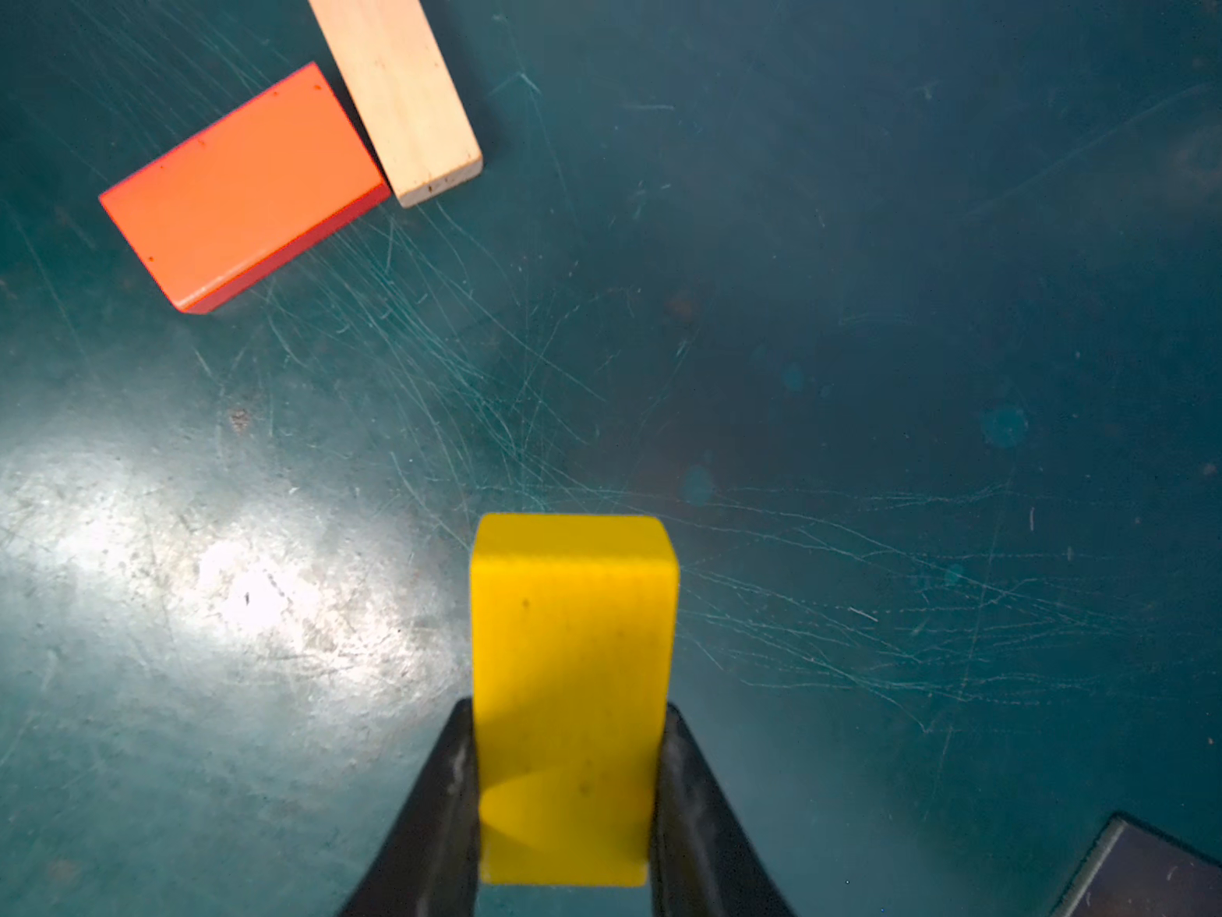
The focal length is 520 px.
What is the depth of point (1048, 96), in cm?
17.6
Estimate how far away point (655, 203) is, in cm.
16.0
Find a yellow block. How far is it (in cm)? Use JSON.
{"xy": [572, 579], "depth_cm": 7.1}
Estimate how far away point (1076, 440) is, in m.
0.198
